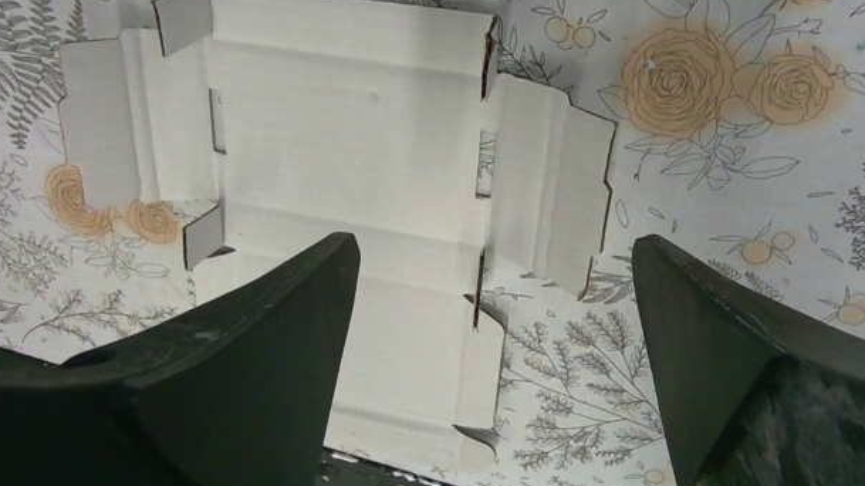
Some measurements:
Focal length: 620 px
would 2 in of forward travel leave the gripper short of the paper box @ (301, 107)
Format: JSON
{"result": true}

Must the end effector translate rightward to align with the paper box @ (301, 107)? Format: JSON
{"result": false}

